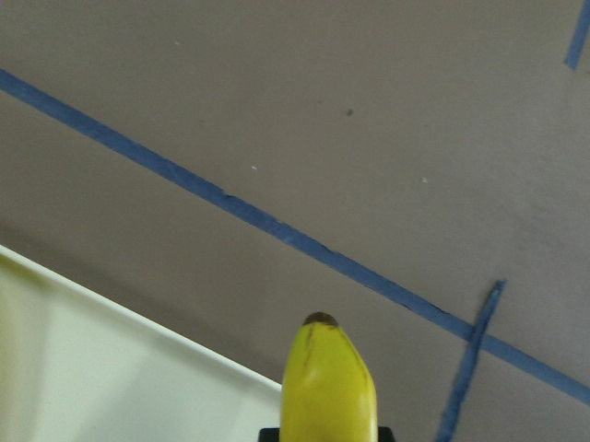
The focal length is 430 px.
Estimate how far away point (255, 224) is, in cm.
23.8
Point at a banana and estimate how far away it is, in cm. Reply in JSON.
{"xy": [328, 400], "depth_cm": 14.0}
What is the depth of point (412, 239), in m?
0.26
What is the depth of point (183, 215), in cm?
23.1
